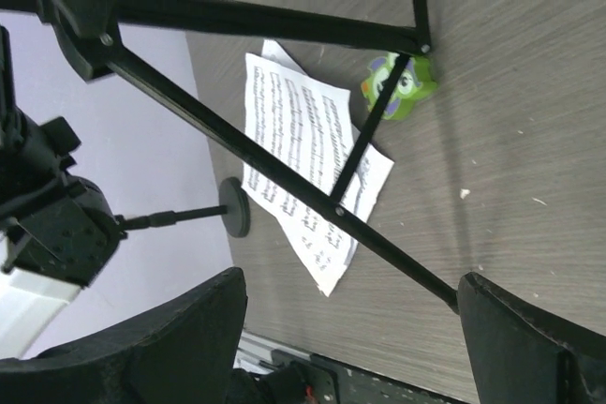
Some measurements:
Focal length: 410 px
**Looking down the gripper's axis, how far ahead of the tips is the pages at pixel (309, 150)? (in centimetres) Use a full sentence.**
Measured along the approach axis, the fingertips are short of the pages at pixel (309, 150) by 31.7cm.

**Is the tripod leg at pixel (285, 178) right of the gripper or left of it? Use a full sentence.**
Compared with the jaws, the tripod leg at pixel (285, 178) is off to the left.

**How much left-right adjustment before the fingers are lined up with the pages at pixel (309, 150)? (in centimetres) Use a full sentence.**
The lateral shift required before the jaws line up with the pages at pixel (309, 150) is 5.8cm to the left.

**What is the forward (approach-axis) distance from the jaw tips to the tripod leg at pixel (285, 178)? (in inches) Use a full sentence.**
In the gripper's forward direction, the gap from the tips to the tripod leg at pixel (285, 178) measures 3.8in.

